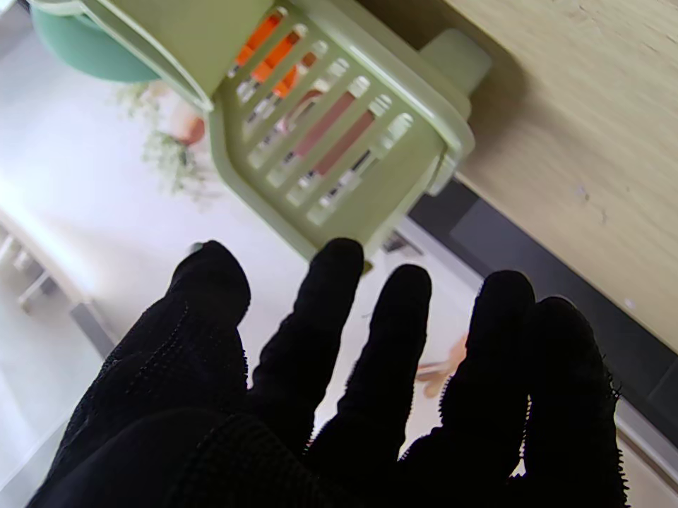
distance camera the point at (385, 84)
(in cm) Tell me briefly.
From the lens, the point at (385, 84) is about 27.0 centimetres away.

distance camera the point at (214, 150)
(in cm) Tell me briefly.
From the lens, the point at (214, 150) is about 27.1 centimetres away.

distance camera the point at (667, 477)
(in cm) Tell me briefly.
From the lens, the point at (667, 477) is about 55.8 centimetres away.

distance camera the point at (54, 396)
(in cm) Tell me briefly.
From the lens, the point at (54, 396) is about 82.9 centimetres away.

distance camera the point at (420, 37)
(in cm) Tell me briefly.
From the lens, the point at (420, 37) is about 32.9 centimetres away.

